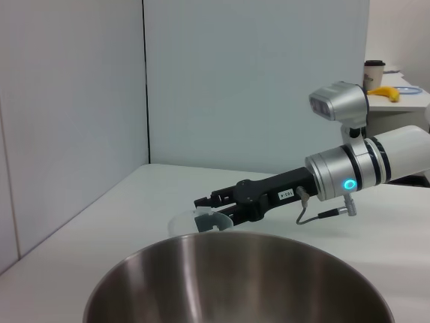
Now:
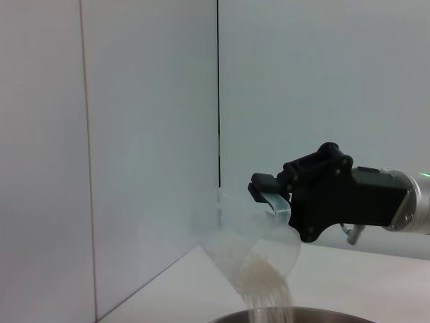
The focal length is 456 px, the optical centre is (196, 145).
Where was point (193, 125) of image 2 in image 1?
[117, 50]
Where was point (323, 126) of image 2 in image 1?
[251, 52]
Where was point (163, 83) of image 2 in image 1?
[80, 1]
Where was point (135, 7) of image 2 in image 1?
out of view
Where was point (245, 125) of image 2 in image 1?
[173, 51]
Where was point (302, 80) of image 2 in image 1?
[230, 3]
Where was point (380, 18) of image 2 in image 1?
out of view
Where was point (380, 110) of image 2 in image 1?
[307, 35]
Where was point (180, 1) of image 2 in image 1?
out of view
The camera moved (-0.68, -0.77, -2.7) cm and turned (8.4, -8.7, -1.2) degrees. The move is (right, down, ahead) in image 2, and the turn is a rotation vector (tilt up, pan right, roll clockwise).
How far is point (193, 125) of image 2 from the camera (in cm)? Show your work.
In image 1: (117, 50)
Lens distortion: small
With the camera's turn undone = (117, 50) rotated by (-8.4, 8.7, 1.2) degrees = (189, 118)
Shift in y = 118 - 125 = -7 px, too small to triangulate
Depth: about 81.7 cm
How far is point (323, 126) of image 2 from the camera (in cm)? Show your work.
In image 1: (251, 52)
Lens distortion: small
With the camera's turn undone = (251, 52) rotated by (-8.4, 8.7, 1.2) degrees = (323, 120)
Shift in y = 120 - 126 = -6 px, too small to triangulate
Depth: about 82.8 cm
